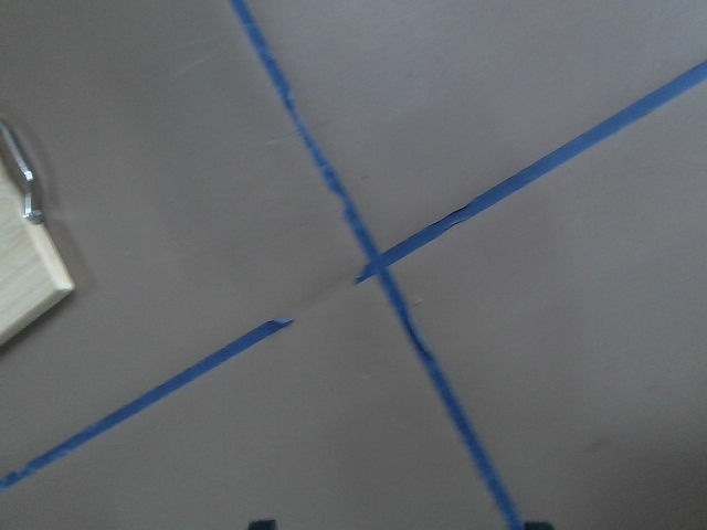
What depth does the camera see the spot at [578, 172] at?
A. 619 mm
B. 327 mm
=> B
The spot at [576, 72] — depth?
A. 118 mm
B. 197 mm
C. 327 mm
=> C
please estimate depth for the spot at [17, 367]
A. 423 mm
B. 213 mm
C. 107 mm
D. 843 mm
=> A
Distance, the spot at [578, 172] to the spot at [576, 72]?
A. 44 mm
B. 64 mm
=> B
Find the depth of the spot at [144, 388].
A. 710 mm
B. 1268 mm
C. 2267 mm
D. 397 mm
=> D
